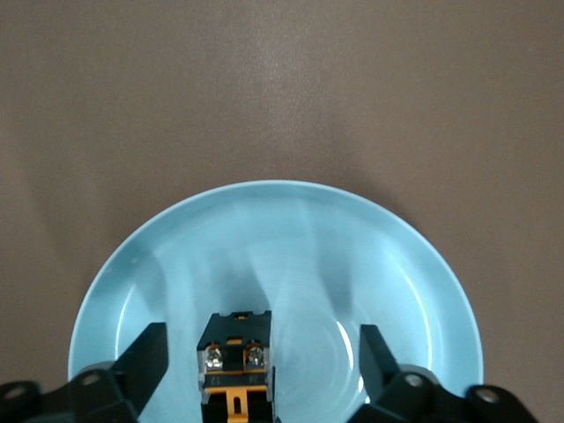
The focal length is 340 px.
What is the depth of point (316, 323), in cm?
16.6
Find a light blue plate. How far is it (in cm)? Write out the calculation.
Position in the image: (310, 253)
Edge pixels: (84, 301), (467, 301)
Size in the image = 467 − 84 = 383 px
Actual size ≈ 16.8 cm
Distance = focal length × actual size ÷ size in the image = 340 × 16.8 ÷ 383 = 14.9 cm
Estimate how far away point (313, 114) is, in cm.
15.7
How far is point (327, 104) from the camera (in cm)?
15.6
